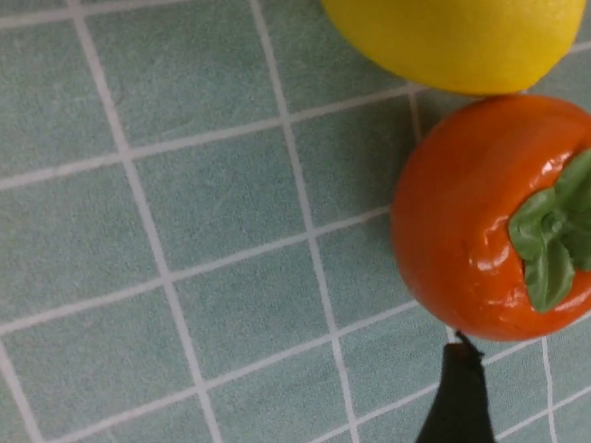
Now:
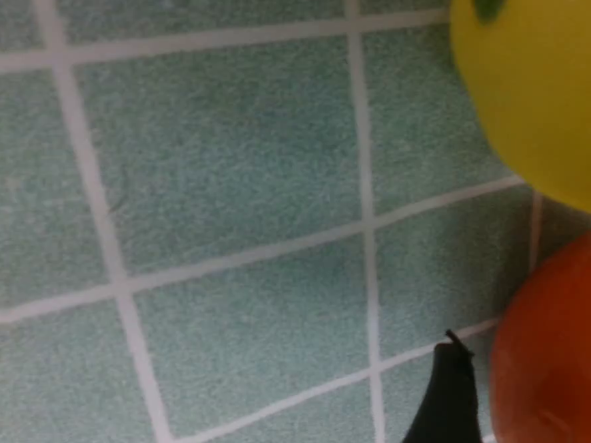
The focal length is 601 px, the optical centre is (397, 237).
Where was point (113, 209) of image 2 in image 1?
[116, 104]
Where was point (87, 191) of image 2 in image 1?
[99, 92]
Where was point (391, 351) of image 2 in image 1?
[318, 214]
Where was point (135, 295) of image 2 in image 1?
[134, 160]
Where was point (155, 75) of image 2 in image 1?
[133, 21]
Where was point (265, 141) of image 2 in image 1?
[205, 60]
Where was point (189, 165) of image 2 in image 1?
[159, 76]
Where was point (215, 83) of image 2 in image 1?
[169, 24]
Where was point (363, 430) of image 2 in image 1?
[307, 276]
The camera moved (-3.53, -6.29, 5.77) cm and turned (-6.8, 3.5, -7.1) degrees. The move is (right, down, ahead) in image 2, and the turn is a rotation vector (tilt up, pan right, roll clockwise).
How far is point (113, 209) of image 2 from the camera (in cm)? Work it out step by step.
Match in image 1: (116, 104)
Lens distortion: small
Without the rotation = (116, 104) rotated by (6.8, -3.5, 7.1) degrees = (83, -18)
Disparity in y = -18 - 209 = -227 px
Pixels from centre = -18 - 237 = -255 px
Depth = (focal length * move down - pixels from centre * move ahead) / disparity = (601 * (-6.29) - (-255) * 5.77) / (-227) = (-3780.29 - (-1471.35)) / (-227) = -2308.94 / (-227) = 10.2 cm
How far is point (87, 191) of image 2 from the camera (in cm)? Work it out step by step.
Match in image 1: (99, 92)
Lens distortion: small
Without the rotation = (99, 92) rotated by (6.8, -3.5, 7.1) degrees = (65, -34)
Disparity in y = -34 - 191 = -225 px
Pixels from centre = -34 - 237 = -271 px
Depth = (focal length * move down - pixels from centre * move ahead) / disparity = (601 * (-6.29) - (-271) * 5.77) / (-225) = (-3780.29 - (-1563.67)) / (-225) = -2216.62 / (-225) = 9.9 cm
